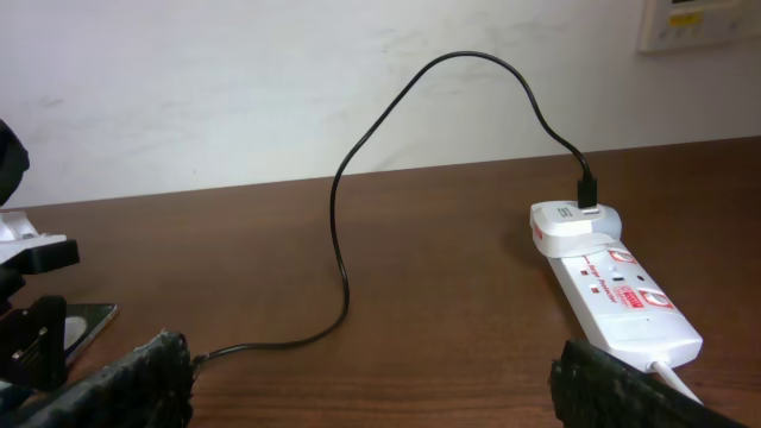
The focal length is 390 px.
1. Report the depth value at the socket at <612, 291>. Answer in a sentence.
Looking through the camera, the socket at <612, 291> is about 29.2 cm away.
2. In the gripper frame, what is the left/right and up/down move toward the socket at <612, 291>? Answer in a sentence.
The sideways and vertical offset from the gripper's axis to the socket at <612, 291> is 17.9 cm right and 10.5 cm down.
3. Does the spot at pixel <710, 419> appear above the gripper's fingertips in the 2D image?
No.
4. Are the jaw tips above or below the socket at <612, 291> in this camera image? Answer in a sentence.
In the camera image, the jaw tips are below the socket at <612, 291>.
